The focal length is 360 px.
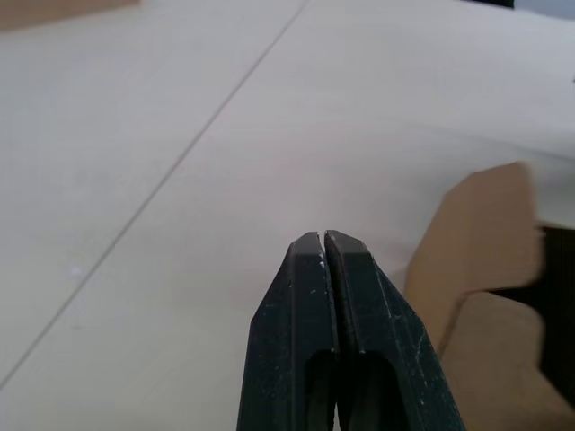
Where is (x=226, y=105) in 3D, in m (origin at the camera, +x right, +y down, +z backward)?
(-0.052, -0.092, -0.304)

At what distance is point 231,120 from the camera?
0.955 ft

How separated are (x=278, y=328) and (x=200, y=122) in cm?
25.4

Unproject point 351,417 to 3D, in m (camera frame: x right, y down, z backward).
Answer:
(0.011, 0.035, -0.061)

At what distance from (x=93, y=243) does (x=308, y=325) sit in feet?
0.625

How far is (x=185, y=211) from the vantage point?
22.9 centimetres

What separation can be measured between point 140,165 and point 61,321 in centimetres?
11.6

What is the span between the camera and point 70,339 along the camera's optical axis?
173mm

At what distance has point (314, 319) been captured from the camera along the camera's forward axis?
0.204 ft

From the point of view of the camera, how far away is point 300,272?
0.232 ft

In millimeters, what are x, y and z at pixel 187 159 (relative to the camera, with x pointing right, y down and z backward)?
(-73, -39, -260)

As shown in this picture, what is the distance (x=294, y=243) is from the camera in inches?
3.28

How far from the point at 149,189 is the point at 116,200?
22 mm

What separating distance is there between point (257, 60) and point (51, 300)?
281mm

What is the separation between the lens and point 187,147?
0.879 ft

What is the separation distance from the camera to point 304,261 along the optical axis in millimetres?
73

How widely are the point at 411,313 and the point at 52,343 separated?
180mm

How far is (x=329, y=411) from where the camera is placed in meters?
0.060
